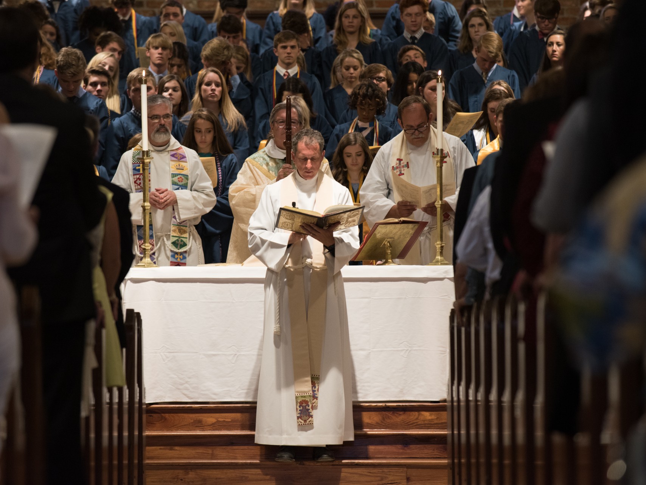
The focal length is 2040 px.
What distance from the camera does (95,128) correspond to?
785cm

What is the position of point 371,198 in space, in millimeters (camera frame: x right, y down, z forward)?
(351, -317, 14775)

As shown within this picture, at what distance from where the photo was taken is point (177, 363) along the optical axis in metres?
12.7

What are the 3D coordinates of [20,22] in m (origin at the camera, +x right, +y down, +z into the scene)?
(-0.92, -0.67, 6.23)

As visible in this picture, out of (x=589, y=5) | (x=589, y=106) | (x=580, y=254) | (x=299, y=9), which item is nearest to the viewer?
(x=580, y=254)

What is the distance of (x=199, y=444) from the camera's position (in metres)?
12.4

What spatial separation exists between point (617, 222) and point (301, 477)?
28.9ft

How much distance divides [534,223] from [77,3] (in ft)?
64.3

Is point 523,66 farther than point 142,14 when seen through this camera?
No

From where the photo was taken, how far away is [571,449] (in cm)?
615

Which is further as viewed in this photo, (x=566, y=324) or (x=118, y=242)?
(x=118, y=242)

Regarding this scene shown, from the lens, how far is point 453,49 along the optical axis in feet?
80.5

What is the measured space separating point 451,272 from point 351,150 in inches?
127

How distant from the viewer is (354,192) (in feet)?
52.3

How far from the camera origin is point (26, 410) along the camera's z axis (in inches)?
237

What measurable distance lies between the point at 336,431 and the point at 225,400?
0.89 metres

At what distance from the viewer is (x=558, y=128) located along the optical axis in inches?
240

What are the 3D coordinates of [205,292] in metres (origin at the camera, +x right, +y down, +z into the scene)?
(-0.73, 0.31, 12.77)

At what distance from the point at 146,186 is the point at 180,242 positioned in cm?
286

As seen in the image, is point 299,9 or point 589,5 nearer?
point 589,5

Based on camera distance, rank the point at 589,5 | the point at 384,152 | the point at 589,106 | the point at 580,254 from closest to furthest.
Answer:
the point at 580,254 → the point at 589,106 → the point at 384,152 → the point at 589,5

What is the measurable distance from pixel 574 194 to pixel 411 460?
24.0ft

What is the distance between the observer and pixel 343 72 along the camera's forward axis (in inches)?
812
